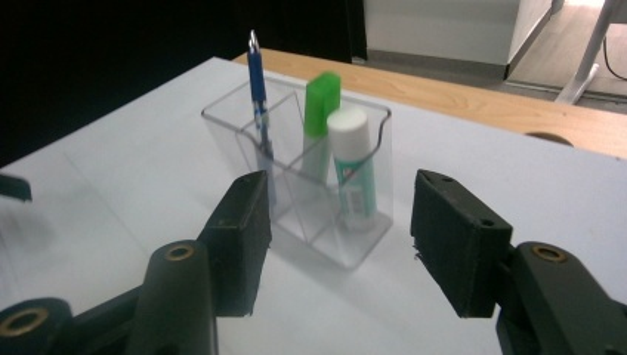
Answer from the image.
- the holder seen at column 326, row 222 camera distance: 20.3 centimeters
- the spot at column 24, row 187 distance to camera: 29.8 centimeters
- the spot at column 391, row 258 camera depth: 23.2 centimeters
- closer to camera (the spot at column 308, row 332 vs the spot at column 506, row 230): the spot at column 506, row 230
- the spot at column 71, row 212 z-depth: 34.6 centimeters
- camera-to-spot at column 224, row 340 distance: 21.1 centimeters
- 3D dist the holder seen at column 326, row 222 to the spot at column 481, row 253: 13.6 centimeters
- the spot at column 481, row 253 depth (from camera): 7.0 centimeters
